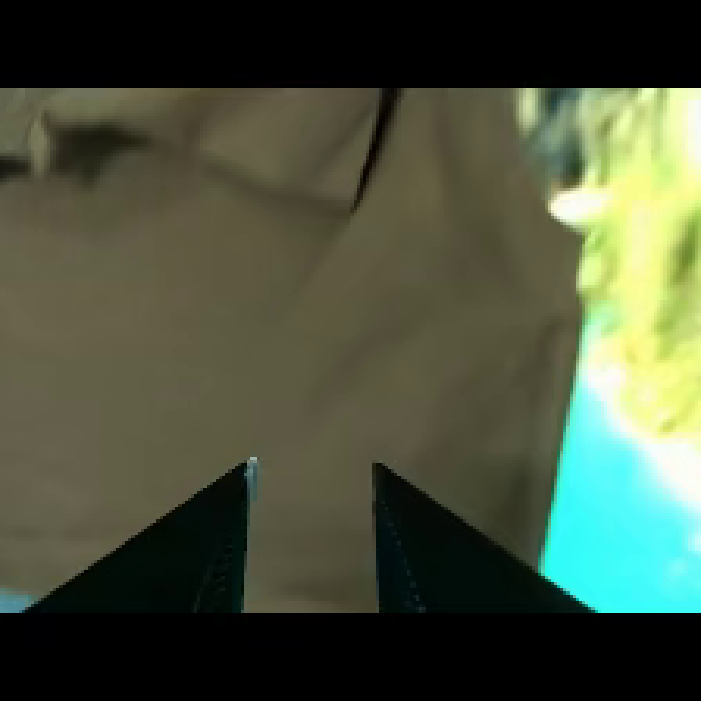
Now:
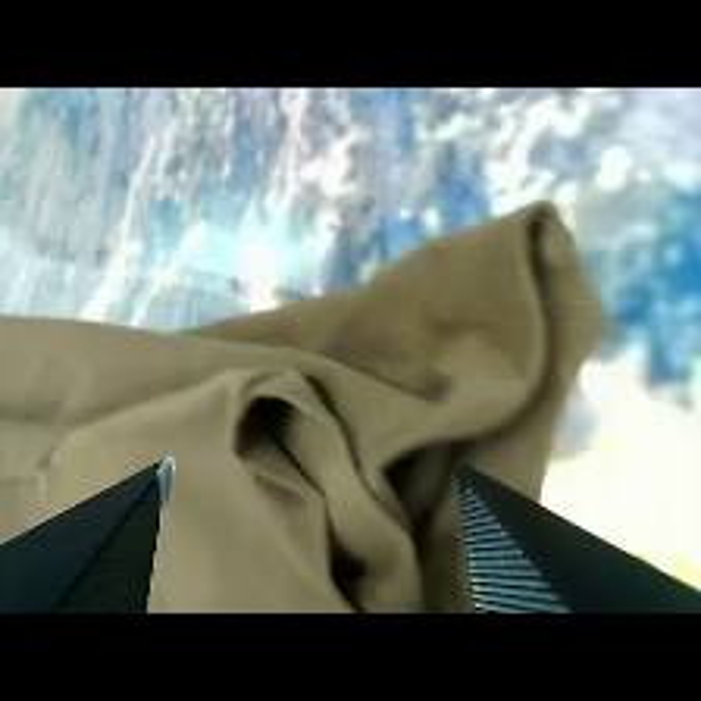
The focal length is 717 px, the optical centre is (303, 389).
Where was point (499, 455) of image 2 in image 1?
out of view
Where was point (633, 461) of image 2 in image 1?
out of view
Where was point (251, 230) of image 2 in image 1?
out of view
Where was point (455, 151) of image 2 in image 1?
out of view
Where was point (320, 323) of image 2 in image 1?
out of view
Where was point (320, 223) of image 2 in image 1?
out of view
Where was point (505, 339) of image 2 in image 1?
out of view
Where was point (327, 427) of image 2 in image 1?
out of view
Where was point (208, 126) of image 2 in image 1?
out of view
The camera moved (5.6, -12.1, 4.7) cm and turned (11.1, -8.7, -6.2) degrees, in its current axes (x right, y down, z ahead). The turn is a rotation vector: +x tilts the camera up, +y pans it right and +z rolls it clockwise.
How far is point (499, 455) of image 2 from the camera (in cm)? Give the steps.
In image 1: out of view, so can't triangulate
Depth ≈ 22.2 cm
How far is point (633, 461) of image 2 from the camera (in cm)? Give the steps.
In image 1: out of view, so can't triangulate
Depth ≈ 20.1 cm
